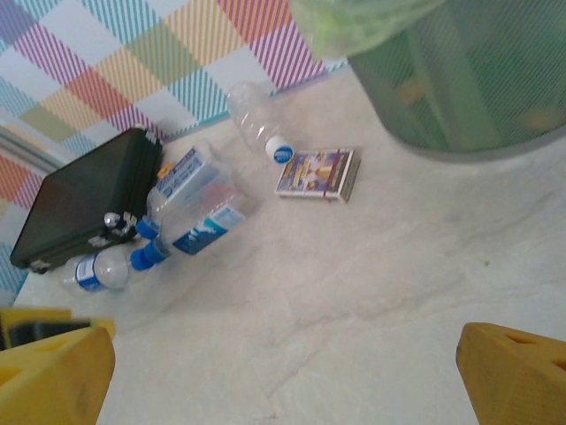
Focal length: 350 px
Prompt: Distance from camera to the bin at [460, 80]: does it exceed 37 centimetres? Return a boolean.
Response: false

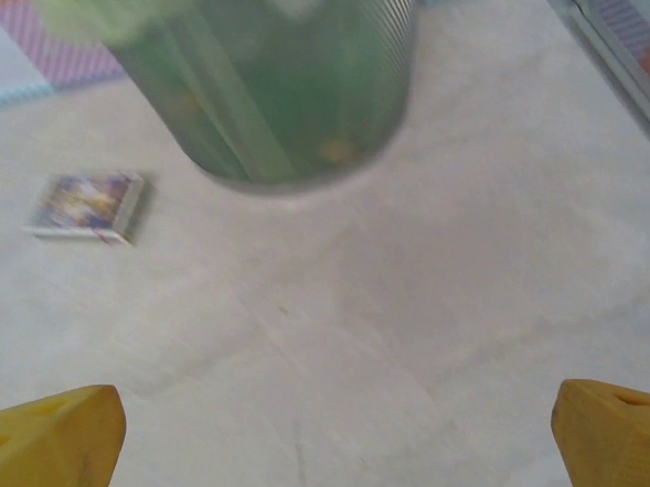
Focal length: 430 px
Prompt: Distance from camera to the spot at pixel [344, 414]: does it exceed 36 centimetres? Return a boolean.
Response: false

